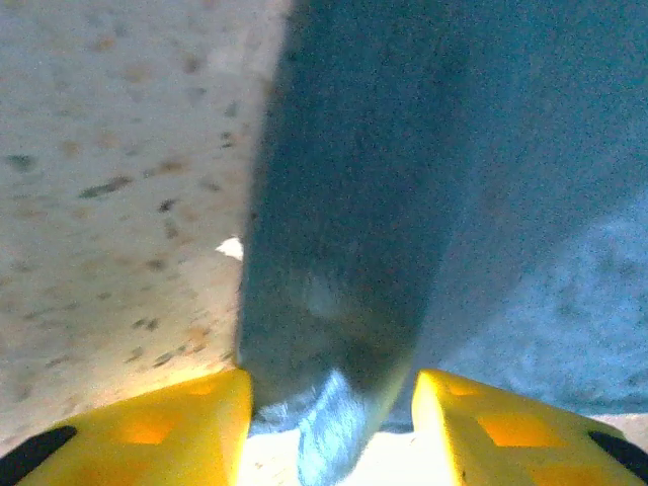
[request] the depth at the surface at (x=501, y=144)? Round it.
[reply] approx. 8cm
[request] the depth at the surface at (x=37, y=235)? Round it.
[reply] approx. 6cm
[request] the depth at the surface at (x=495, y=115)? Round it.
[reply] approx. 7cm
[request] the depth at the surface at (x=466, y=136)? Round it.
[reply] approx. 7cm
